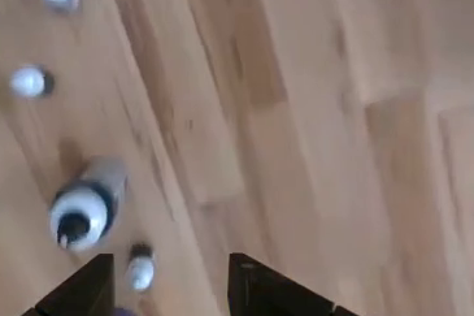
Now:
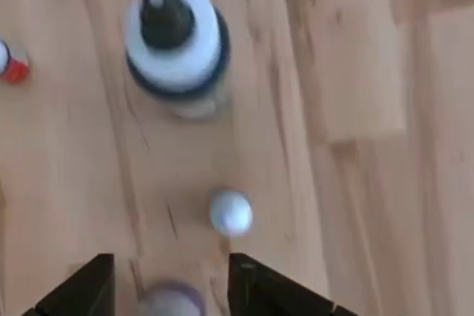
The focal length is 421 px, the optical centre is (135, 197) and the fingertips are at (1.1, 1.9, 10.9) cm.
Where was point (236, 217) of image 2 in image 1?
[141, 279]
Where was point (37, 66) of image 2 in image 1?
out of view
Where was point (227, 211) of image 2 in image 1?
[136, 278]
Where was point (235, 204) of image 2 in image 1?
[141, 269]
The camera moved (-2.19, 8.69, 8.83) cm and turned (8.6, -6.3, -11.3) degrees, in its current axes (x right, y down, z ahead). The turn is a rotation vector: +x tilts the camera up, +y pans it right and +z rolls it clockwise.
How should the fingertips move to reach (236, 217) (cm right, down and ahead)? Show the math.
Match in image 1: (141, 279)
Lens distortion: small
Corrected for the turn = (141, 279) rotated by (-8.6, 6.3, 11.3) degrees = (165, 352)
Parallax in y = 352 - 217 = 135 px
Pixels from centre = 352 - 197 = 155 px
Depth = (focal length * move down - pixels from centre * move ahead) / parallax = (421 * 8.69 - 155 * 8.83) / 135 = (3658.49 - 1368.65) / 135 = 2289.84 / 135 = 17.0 cm
Right of the camera = (x - centre x) * depth / focal length = (236 - 135) * 17.0 / 421 = 4.1 cm
Down from the camera = (y - centre y) * depth / focal length = (217 - 197) * 17.0 / 421 = 0.8 cm
Offset = (right, down, depth) - fingertips = (4.1, 0.8, 17.0) - (1.1, 1.9, 10.9) = (3.0, -1.1, 6.1) cm
Between the fingers? no
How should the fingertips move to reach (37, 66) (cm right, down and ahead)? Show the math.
Match in image 1: out of view, so can't triangulate
Depth: about 22.8 cm
Right of the camera = (x - centre x) * depth / focal length = (37 - 135) * 22.8 / 421 = -5.3 cm
Down from the camera = (y - centre y) * depth / focal length = (66 - 197) * 22.8 / 421 = -7.1 cm
Offset = (right, down, depth) - fingertips = (-5.3, -7.1, 22.8) - (1.1, 1.9, 10.9) = (-6.4, -9.0, 11.9) cm
Between the fingers? no
